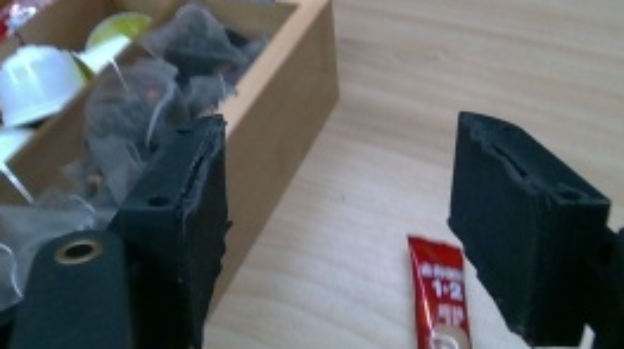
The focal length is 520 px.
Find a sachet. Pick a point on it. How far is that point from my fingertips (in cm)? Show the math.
Where the fingertips would meet: at (338, 146), depth ≈ 11.2 cm
Sachet: at (440, 324), depth ≈ 20.6 cm
Ahead = object depth - fingertip depth = 20.6 - 11.2 = 9.4 cm
Right of the fingertips ≈ 4.8 cm
Down from the fingertips ≈ 7.7 cm
Straight-line distance = √(ahead² + right² + down²) = √(9.4² + 4.8² + 7.7²) = 13.1 cm
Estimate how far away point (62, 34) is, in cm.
29.7
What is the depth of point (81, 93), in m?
0.23
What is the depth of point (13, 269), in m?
0.19
